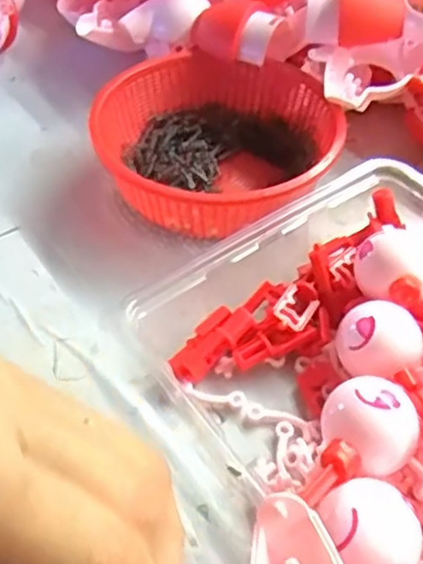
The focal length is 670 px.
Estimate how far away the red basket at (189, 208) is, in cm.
37.6
